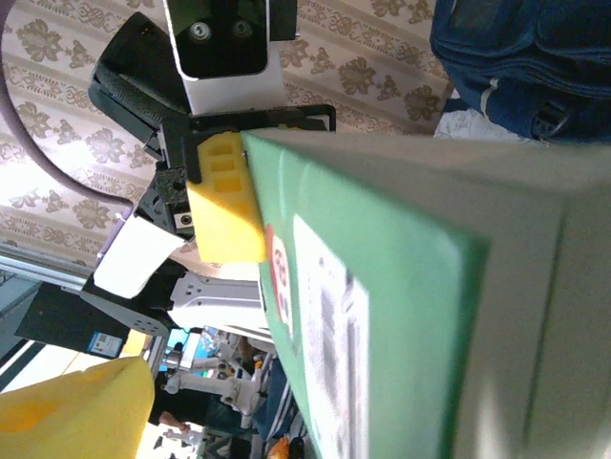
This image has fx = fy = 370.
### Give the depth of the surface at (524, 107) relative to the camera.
Depth: 0.35 m.

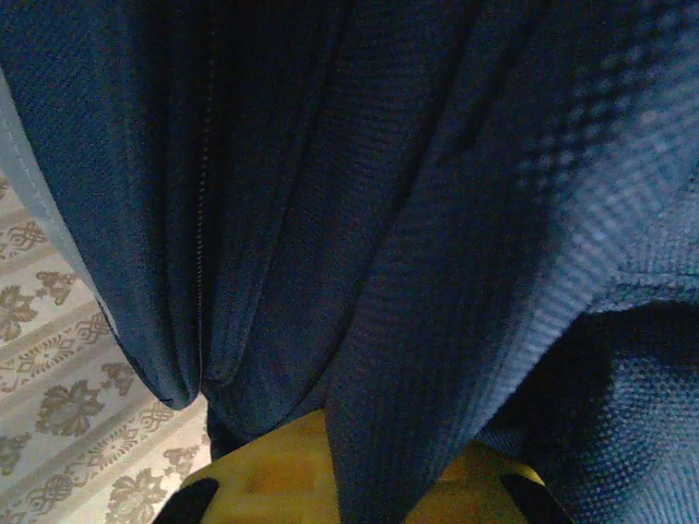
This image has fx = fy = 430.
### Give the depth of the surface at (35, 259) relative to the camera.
Depth: 0.53 m.

